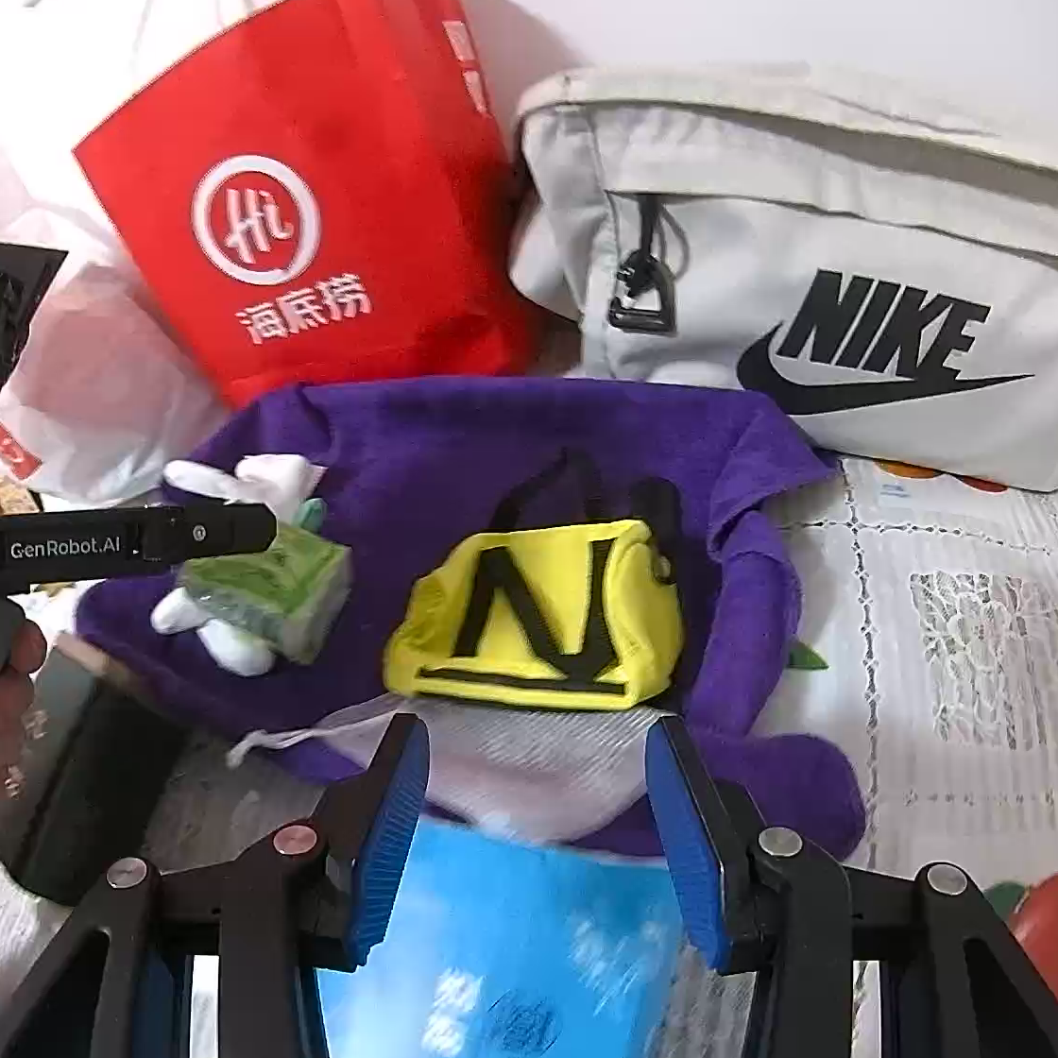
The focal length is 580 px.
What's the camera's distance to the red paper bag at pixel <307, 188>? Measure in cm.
around 23.5 centimeters
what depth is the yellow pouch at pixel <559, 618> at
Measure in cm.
around 21.4 centimeters
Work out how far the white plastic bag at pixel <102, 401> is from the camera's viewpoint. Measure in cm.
around 31.6 centimeters
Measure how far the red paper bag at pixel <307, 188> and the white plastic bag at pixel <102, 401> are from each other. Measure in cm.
around 22.1 centimeters
